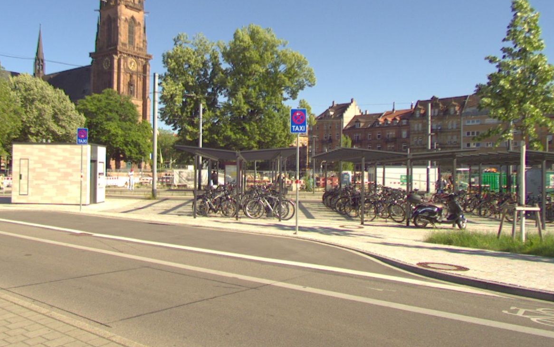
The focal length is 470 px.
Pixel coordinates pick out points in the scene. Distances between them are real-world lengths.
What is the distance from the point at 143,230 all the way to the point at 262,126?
45.8m

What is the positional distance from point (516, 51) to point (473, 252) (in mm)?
5210

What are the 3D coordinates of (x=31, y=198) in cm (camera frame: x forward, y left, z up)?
(2085, 1149, -118)

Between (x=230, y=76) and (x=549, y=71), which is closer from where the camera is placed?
(x=549, y=71)

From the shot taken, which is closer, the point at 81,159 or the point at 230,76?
the point at 81,159

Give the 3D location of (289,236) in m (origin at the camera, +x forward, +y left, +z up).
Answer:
(12.04, -0.27, -1.53)

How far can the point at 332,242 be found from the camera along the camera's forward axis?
1124 cm

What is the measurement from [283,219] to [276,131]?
41987 millimetres

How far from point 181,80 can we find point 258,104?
1240cm

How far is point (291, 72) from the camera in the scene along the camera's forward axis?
59886mm

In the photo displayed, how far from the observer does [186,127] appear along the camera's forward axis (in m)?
62.4

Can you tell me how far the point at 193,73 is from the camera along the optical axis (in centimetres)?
6697

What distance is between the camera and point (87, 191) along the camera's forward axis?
21112mm

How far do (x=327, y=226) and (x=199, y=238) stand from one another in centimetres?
578

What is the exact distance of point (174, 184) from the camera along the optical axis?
47.2 m

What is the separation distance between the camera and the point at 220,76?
58304 mm

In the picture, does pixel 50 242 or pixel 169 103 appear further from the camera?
pixel 169 103

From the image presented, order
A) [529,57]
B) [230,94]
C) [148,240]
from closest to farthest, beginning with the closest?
[148,240] < [529,57] < [230,94]

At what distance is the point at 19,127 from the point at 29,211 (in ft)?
169

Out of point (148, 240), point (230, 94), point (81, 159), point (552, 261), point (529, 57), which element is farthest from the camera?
point (230, 94)

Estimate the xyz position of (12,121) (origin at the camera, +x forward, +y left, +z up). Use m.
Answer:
(60.49, 36.28, 6.94)

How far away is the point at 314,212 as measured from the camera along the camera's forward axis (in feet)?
71.1

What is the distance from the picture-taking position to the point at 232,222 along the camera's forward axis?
1618cm
